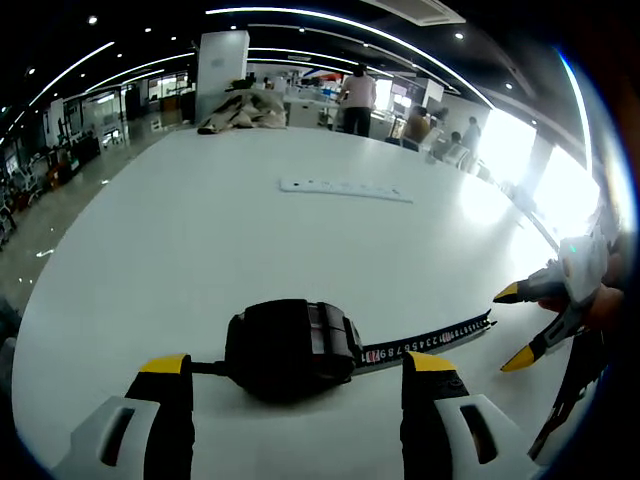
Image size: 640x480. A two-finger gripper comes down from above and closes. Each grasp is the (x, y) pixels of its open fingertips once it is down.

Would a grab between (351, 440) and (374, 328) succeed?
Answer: No

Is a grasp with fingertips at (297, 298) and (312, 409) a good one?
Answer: Yes

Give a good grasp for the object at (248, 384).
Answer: [[248, 408], [300, 297]]

